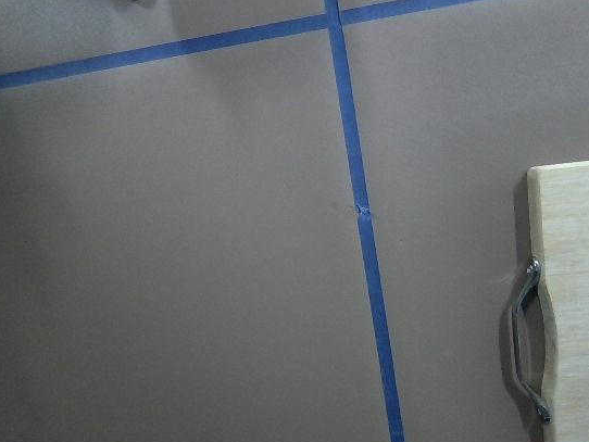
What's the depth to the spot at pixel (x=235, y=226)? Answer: About 0.361 metres.
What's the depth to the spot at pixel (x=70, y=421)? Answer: About 0.375 metres.
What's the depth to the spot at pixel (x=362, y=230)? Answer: About 0.358 metres.
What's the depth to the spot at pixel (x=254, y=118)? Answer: About 0.354 metres.
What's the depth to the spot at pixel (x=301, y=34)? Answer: About 0.349 metres.
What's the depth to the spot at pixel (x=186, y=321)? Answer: About 0.367 metres.
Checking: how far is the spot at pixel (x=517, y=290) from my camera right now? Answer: About 0.358 metres.
